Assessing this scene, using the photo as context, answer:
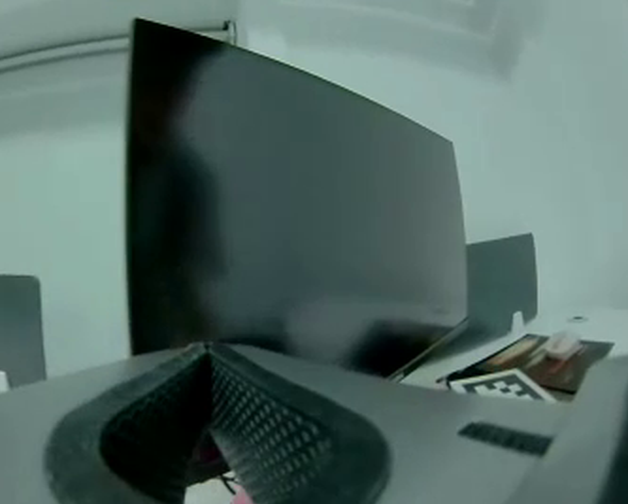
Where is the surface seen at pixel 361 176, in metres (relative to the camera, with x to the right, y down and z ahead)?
(0.054, -0.081, 0.320)

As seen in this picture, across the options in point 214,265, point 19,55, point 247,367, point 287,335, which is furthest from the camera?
point 19,55

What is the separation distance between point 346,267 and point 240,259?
123mm

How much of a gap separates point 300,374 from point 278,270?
141 millimetres

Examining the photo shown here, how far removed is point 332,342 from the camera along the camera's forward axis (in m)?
0.285

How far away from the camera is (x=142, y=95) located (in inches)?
5.81

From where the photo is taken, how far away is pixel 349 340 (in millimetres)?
303

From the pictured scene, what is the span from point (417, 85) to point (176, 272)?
853 millimetres

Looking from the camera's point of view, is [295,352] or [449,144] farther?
[449,144]

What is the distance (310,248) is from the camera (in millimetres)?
260

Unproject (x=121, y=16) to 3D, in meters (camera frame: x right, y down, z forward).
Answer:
(-0.515, -0.712, 0.532)

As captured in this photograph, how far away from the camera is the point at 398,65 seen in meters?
0.744

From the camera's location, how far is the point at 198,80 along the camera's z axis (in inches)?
6.97

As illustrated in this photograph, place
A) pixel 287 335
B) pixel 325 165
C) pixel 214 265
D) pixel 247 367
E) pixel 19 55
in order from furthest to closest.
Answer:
pixel 19 55
pixel 325 165
pixel 287 335
pixel 214 265
pixel 247 367

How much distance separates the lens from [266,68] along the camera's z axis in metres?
0.225

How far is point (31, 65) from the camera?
19.48 inches

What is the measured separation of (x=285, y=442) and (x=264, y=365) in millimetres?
28

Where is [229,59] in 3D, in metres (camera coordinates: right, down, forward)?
(-0.059, -0.158, 0.195)

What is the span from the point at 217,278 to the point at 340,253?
13.3 cm

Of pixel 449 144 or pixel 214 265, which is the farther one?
pixel 449 144

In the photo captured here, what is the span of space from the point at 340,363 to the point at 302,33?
2.505 ft

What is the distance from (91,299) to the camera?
0.607m

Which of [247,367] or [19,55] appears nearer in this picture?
[247,367]
